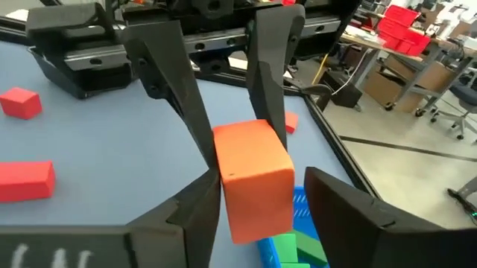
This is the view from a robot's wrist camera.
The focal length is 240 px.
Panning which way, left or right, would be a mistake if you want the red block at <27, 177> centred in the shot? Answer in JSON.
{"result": "right"}
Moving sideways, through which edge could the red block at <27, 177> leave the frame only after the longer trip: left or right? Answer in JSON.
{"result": "right"}
